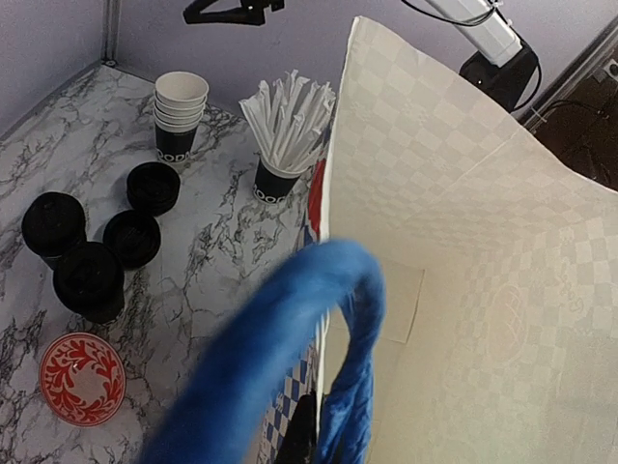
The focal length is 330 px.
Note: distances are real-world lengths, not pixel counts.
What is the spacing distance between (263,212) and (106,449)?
0.467 metres

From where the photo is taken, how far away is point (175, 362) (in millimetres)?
400

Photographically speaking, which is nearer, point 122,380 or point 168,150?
point 122,380

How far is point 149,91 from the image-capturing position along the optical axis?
641mm

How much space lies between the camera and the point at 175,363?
1.307 feet

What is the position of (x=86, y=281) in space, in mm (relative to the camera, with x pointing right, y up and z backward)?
(-249, -47, -293)

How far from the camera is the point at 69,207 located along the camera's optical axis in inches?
12.73

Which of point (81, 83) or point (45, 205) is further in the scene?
point (81, 83)

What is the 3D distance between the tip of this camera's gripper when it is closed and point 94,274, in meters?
0.322

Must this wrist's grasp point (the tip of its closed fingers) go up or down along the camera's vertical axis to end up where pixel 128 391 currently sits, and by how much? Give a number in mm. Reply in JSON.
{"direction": "down", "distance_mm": 149}

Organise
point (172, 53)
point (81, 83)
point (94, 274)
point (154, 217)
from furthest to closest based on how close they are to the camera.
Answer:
point (172, 53)
point (81, 83)
point (154, 217)
point (94, 274)

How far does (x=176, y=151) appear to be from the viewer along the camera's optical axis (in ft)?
1.752

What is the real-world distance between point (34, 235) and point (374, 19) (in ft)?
2.210

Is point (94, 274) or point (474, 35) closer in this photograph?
point (94, 274)

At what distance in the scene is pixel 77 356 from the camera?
32.5 cm

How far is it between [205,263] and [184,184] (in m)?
0.162

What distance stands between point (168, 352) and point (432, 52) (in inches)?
28.26

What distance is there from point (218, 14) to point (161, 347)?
1.351 ft

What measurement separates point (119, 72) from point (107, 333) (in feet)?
2.075

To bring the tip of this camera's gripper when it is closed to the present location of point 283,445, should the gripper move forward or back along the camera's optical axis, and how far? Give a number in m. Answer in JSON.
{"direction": "back", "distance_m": 0.028}

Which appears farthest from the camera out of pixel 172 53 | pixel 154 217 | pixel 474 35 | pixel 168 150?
pixel 172 53

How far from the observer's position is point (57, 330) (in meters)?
0.345

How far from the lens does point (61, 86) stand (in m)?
0.547

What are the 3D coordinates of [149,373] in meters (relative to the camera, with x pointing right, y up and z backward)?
(-0.224, -0.182, -0.376)

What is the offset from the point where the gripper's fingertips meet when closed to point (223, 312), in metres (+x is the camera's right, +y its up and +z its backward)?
(-0.138, -0.057, -0.374)

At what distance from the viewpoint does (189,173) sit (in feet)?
1.876

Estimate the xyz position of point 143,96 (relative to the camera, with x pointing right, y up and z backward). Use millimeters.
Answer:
(-392, 325, -626)
